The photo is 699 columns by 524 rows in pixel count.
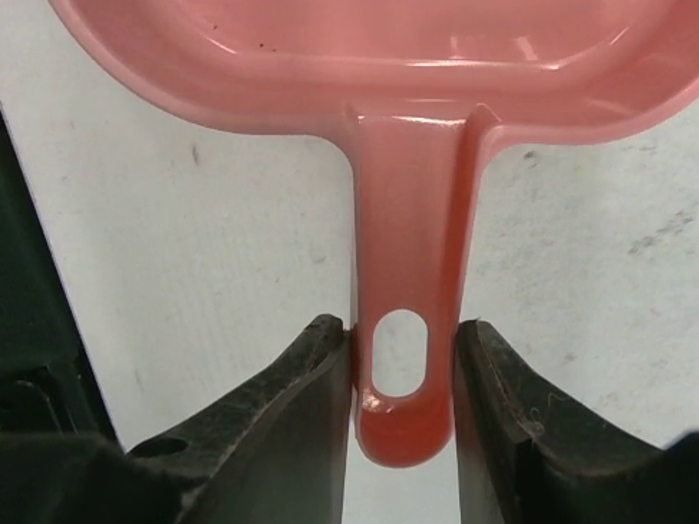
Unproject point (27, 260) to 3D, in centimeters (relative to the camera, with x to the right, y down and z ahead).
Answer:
(-11.3, -0.1, 23.2)

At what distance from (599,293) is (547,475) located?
8.52 inches

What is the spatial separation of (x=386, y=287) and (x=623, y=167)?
143mm

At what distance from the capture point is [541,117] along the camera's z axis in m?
0.126

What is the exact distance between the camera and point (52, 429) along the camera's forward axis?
258 millimetres

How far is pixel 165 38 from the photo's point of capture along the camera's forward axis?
0.436ft

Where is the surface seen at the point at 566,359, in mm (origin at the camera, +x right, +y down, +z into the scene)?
(96, 43, 268)

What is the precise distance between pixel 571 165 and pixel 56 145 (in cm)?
18.0

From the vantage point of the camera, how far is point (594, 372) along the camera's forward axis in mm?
273

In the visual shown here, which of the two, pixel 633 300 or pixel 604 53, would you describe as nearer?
pixel 604 53

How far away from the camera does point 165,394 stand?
0.261 meters

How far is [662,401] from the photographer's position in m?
0.283

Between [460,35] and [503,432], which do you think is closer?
[503,432]

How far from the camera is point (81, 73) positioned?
0.671 ft

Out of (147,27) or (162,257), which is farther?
(162,257)

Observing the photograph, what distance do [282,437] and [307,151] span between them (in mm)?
153

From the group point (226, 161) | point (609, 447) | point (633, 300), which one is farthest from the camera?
point (633, 300)

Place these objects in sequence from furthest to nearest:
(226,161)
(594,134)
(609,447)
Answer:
(226,161), (594,134), (609,447)

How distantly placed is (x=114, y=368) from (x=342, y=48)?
0.172 meters

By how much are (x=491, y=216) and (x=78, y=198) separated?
14.7cm

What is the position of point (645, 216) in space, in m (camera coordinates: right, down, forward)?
(0.119, -0.018, 0.239)

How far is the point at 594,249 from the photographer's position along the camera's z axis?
9.61 inches

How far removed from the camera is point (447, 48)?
0.449ft
